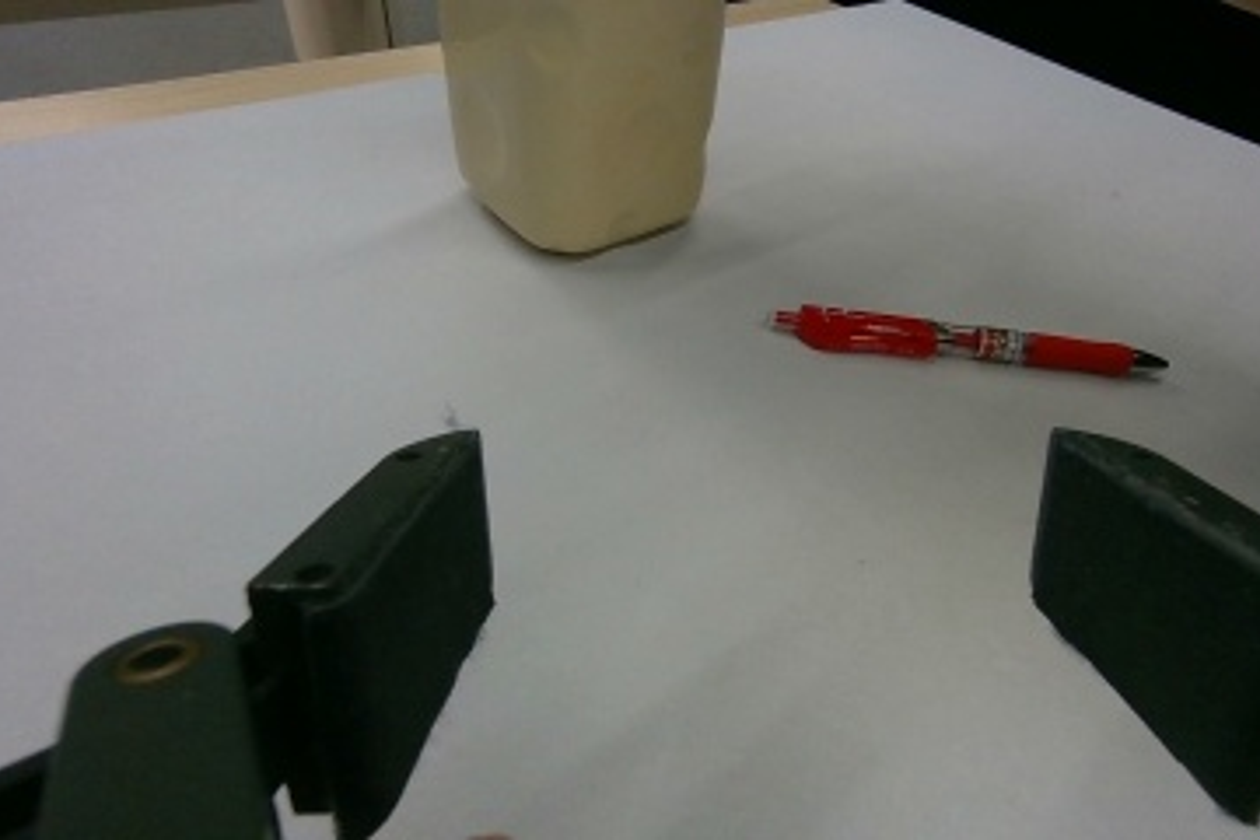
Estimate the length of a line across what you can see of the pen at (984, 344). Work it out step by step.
Physical size ≈ 14.9 cm
Endpoints: (771, 323), (1168, 363)
Size in pixels = √((1168 - 771)² + (363 - 323)²) = 399 px
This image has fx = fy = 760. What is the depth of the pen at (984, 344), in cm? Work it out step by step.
Depth = focal length × physical size / size in pixels = 760 × 14.9 / 399 = 28.4 cm
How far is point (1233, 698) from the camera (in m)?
0.073
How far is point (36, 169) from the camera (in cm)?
30.3
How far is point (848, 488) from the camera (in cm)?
22.9
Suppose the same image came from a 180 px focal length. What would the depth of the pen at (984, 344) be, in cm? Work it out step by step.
Depth = focal length × physical size / size in pixels = 180 × 14.9 / 399 = 6.7 cm
